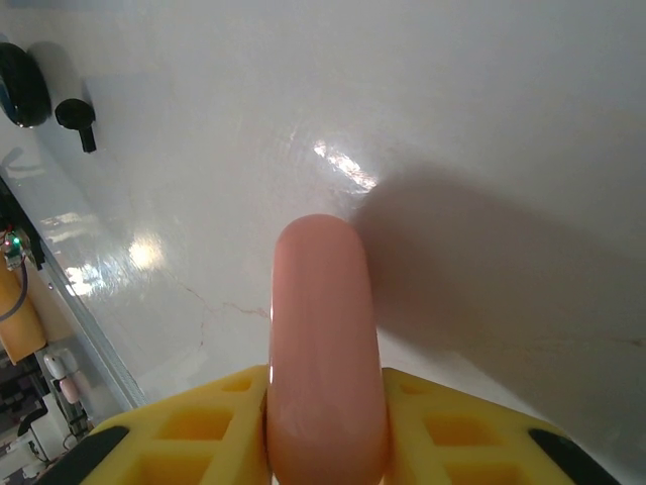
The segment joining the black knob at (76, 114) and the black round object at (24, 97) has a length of 7 cm.
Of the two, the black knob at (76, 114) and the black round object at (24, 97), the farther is the black round object.
